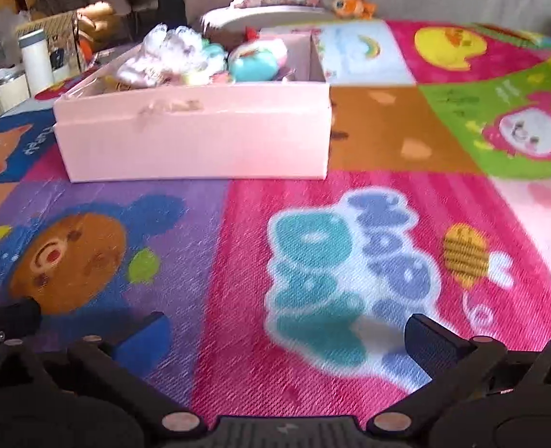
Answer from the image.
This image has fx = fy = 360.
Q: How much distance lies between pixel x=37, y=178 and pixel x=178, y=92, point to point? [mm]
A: Approximately 164 millimeters.
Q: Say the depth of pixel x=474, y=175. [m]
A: I'd say 0.252 meters.
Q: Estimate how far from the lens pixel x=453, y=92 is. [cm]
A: Maybe 37.1 centimeters.
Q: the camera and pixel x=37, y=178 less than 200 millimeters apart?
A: Nope
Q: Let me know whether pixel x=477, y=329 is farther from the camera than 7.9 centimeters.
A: Yep
